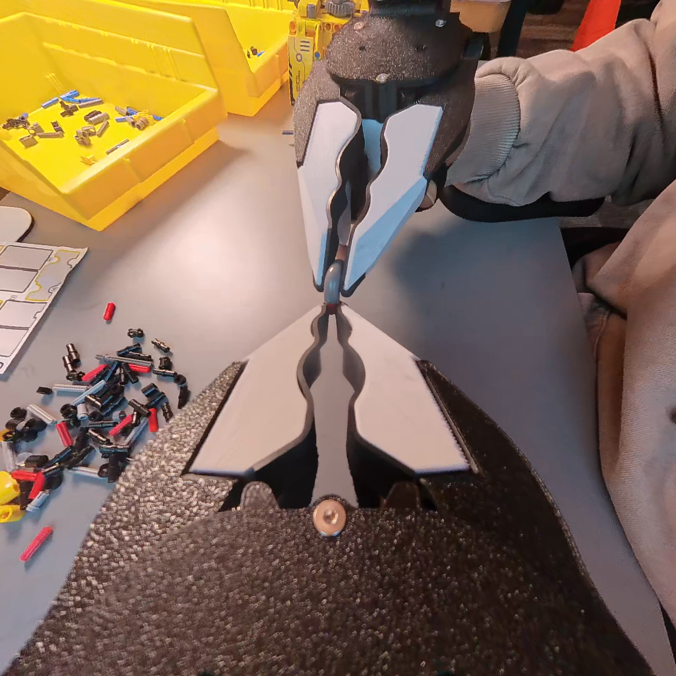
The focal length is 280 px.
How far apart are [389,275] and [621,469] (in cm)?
20.0

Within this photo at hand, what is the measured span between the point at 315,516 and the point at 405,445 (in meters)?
0.028

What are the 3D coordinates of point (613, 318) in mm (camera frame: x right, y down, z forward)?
(221, -15, 228)

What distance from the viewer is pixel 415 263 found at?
0.262m

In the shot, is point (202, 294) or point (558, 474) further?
point (202, 294)

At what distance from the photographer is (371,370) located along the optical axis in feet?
0.306

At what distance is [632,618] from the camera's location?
147 mm

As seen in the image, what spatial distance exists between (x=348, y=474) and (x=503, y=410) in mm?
116

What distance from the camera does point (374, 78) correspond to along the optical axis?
145mm

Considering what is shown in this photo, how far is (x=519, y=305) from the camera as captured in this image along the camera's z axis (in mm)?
240

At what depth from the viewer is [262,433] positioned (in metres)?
0.072

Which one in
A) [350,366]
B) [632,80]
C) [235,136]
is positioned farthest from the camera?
[235,136]

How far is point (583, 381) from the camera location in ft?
0.683

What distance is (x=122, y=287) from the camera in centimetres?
25.0

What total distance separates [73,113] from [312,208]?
1.579 ft

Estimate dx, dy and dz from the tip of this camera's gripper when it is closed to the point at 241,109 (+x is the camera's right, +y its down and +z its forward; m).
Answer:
(-0.128, -0.288, 0.223)

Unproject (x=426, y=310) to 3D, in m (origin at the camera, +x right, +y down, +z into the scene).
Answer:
(0.074, -0.024, 0.239)

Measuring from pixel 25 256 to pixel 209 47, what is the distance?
0.970ft

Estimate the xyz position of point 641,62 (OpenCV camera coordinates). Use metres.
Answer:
(0.225, -0.205, 0.210)

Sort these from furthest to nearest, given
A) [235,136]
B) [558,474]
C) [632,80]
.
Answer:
1. [235,136]
2. [632,80]
3. [558,474]

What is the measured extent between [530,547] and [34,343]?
12.83 inches

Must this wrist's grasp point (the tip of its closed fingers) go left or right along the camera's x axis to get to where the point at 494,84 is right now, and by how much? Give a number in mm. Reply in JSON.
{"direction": "right", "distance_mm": 112}

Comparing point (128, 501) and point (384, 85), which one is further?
point (384, 85)

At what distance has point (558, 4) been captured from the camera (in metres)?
2.350

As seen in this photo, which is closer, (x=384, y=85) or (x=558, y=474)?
(x=384, y=85)

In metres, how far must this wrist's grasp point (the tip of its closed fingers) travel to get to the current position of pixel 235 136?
0.344

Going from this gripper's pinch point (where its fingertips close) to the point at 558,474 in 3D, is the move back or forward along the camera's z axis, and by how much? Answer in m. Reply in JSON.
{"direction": "forward", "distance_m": 0.027}
